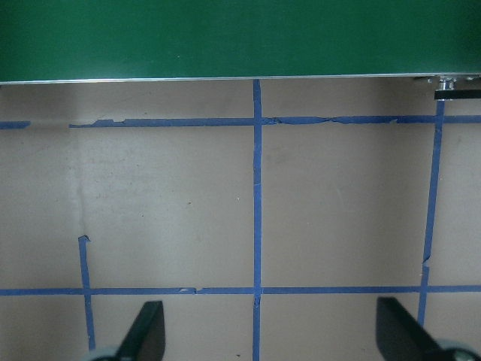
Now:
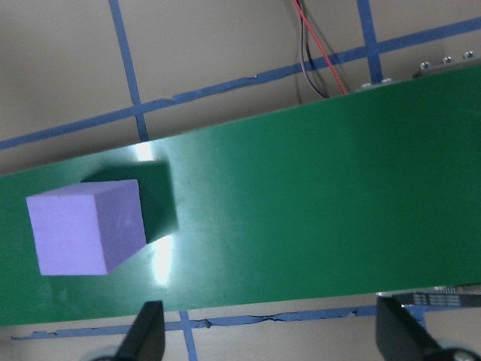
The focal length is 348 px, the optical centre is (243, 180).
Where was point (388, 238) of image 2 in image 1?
[456, 38]
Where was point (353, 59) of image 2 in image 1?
out of view
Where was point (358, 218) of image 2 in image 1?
[440, 21]
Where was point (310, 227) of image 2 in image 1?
[406, 22]
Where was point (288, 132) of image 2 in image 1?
out of view
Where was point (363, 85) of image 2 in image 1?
out of view
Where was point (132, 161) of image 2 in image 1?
out of view
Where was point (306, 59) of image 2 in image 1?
out of view
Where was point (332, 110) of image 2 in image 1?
out of view
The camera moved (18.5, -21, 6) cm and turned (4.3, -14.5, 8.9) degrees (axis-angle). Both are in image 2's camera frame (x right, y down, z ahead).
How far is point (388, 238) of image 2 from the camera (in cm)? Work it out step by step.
Match in image 1: (456, 38)
Lens distortion: small
With the camera's turn undone = (456, 38) rotated by (-4.3, 14.5, -8.9) degrees = (561, -2)
Shift in y = -2 - 238 = -240 px
Pixels from centre = -2 - 180 = -182 px
Depth = (focal length * move down - pixels from centre * move ahead) / shift = (348 * (-21) - (-182) * 6) / (-240) = (-7308 - (-1092)) / (-240) = -6216 / (-240) = 25.9 cm
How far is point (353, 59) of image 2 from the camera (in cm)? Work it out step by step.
Match in image 1: out of view, so can't triangulate
Estimated depth: about 31.1 cm
